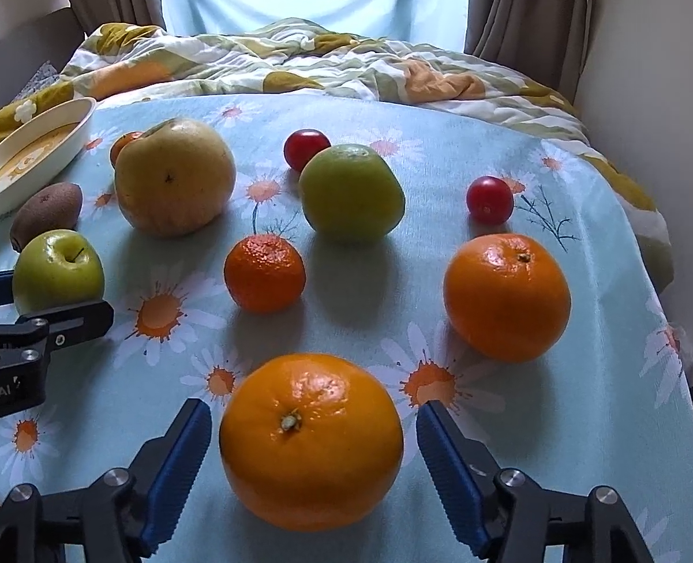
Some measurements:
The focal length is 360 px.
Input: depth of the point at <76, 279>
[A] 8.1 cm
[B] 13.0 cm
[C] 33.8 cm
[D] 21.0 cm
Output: [B]
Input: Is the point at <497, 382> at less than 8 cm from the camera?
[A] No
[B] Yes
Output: [A]
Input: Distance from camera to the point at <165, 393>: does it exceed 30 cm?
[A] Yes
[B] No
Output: [B]
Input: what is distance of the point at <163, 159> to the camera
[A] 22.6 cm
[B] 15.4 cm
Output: [B]
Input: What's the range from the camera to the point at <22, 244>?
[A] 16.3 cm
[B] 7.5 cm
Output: [A]
